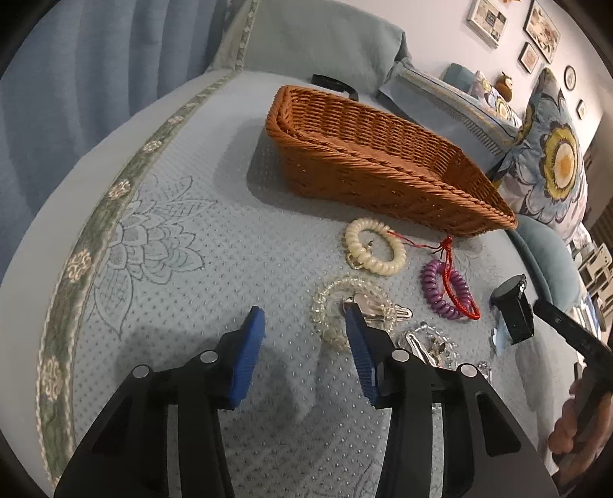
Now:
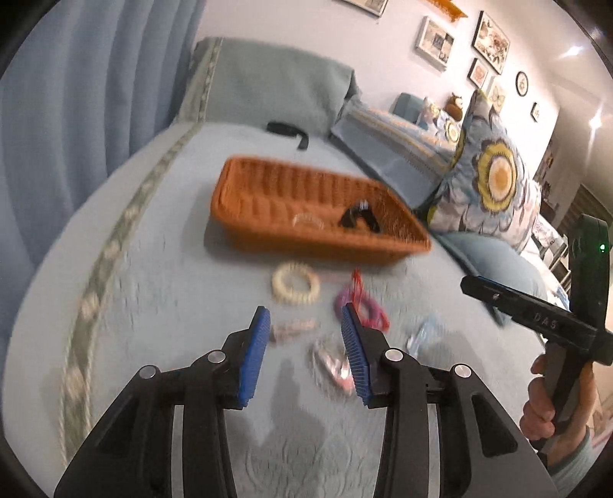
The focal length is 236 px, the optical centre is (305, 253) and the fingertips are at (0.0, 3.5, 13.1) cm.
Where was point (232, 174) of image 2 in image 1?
[289, 99]
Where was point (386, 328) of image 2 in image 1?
[476, 315]
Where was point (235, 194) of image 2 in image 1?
[292, 124]
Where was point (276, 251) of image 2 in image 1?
[346, 198]
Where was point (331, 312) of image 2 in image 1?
[419, 287]
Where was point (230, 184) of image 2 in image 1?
[289, 108]
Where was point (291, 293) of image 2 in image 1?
[372, 255]
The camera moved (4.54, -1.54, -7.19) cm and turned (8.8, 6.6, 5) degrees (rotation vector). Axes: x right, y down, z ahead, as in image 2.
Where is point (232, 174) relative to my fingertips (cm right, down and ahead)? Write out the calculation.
Match in image 1: (289, 99)
Lens distortion: too large to triangulate
Depth ≈ 31.4 cm
Right of the camera ≈ -10.5 cm
Down from the camera ≈ -11.4 cm
From the fingertips = (right, down, depth) - fingertips = (-10.5, -11.4, 31.4) - (0.0, 3.5, 13.1) = (-10.5, -14.9, 18.3) cm
Is that point where the fingertips would close? no
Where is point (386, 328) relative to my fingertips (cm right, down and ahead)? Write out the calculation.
Match in image 1: (476, 315)
Lens distortion: too large to triangulate
Depth ≈ 24.1 cm
Right of the camera ≈ 8.9 cm
Down from the camera ≈ 8.3 cm
From the fingertips = (right, down, depth) - fingertips = (8.9, 8.3, 24.1) - (0.0, 3.5, 13.1) = (8.9, 4.8, 11.0) cm
Is that point where the fingertips would close? no
